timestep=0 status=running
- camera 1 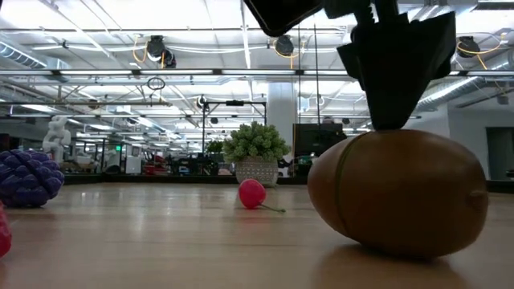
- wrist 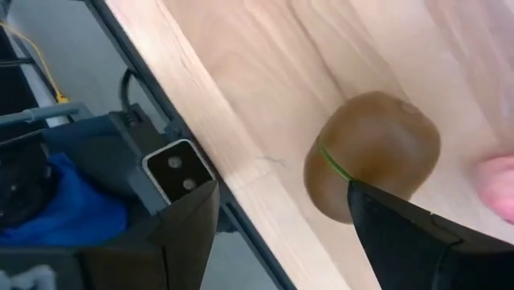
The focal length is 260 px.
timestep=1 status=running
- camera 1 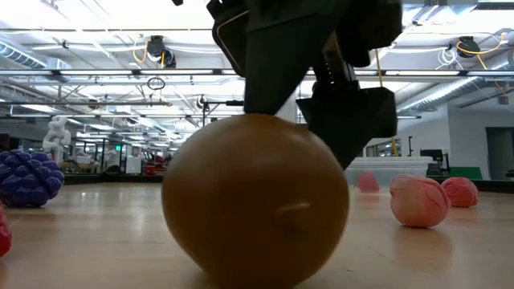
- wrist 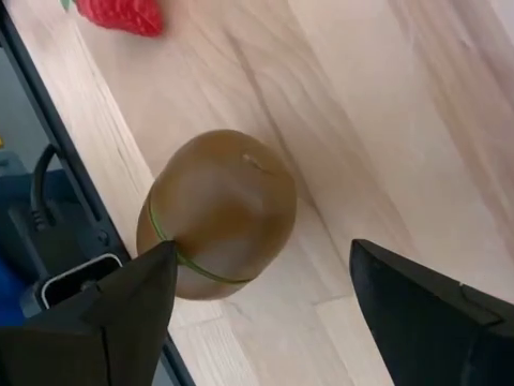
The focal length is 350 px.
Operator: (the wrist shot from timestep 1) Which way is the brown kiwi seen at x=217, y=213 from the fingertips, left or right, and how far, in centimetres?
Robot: Left 1.4 cm.
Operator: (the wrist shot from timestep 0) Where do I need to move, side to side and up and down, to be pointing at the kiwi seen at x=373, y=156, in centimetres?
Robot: Right 3.7 cm, then up 1.4 cm.
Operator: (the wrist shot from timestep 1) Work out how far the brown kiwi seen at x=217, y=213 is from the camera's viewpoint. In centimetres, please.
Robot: Around 10.7 cm.
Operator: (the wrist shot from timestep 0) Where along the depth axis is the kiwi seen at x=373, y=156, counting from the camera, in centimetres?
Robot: Around 10.7 cm.
